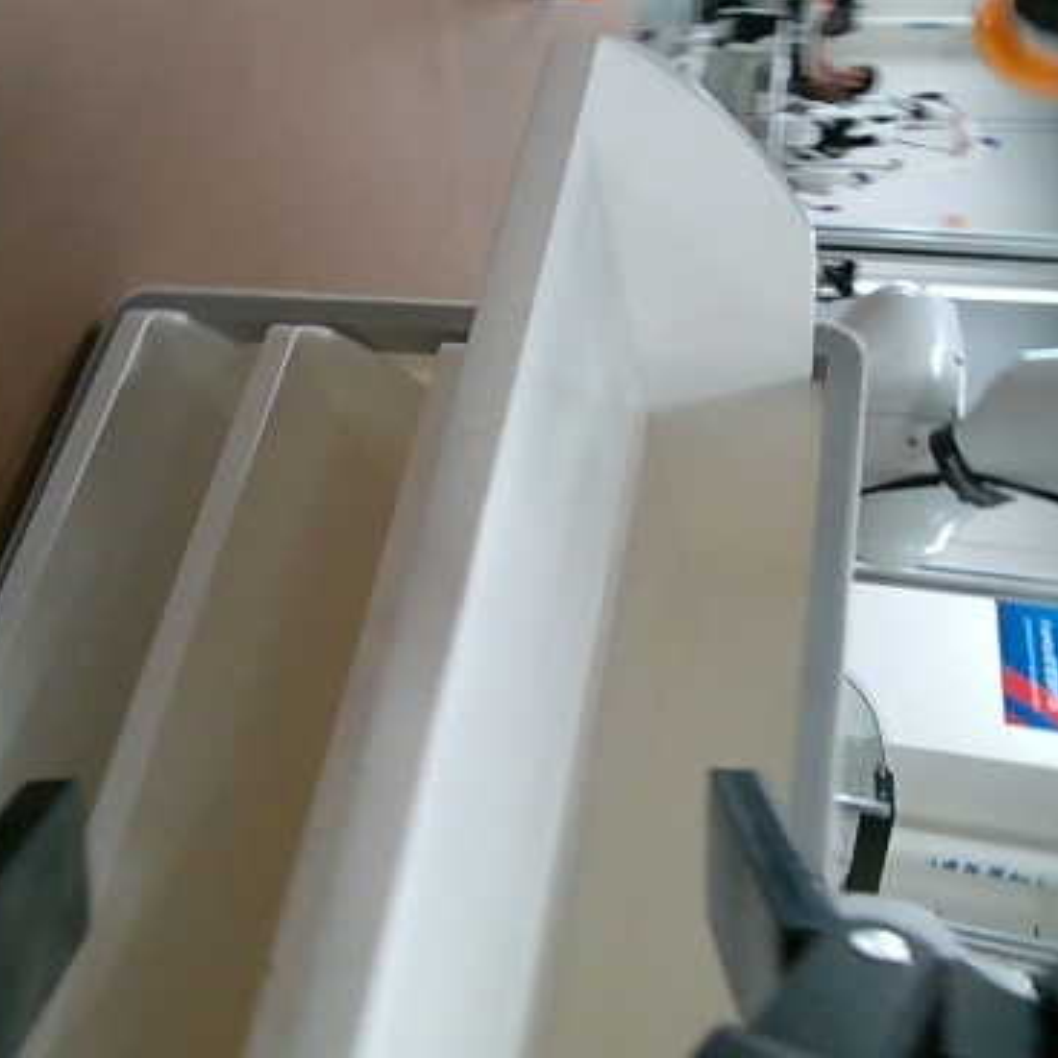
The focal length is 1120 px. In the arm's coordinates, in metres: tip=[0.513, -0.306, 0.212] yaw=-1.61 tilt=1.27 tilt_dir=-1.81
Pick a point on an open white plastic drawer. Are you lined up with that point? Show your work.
Open white plastic drawer: pixel (407, 629)
Going straight down, the gripper lands: left of the image
Error right in the image: about 0.049 m
Error up in the image: about 0.000 m
Image right, in the arm's axes = (cos(yaw), sin(yaw)) = (cos(-1.61), sin(-1.61)) = (-0.039, -0.999)
Image up, in the arm's axes = (-sin(yaw), cos(yaw)) = (0.999, -0.039)
Move = error right * image right + error up * image up = 0.049 * (-0.039, -0.999) + 0.000 * (0.999, -0.039) = (-0.002, -0.049) m
Goal = tip + move = (0.513, -0.306) + (-0.002, -0.049) = (0.511, -0.355) m
Distance to move = sqrt((-0.002)^2 + (-0.049)^2) = 0.049 m
Lined up (within 0.02 m)? 0.049 >= 0.02, so no
